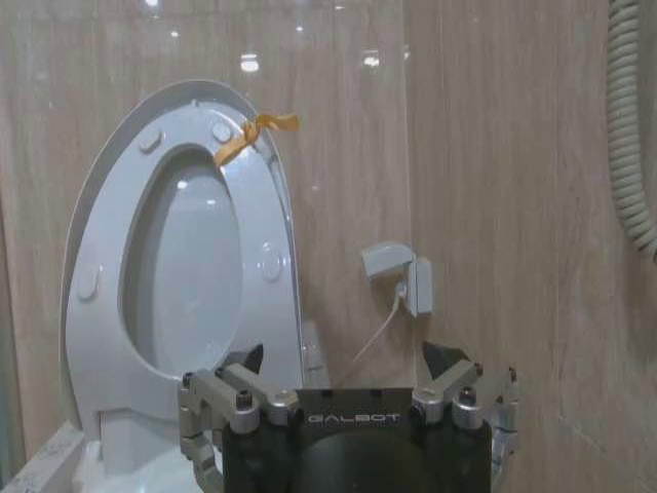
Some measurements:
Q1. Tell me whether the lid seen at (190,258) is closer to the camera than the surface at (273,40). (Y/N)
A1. Y

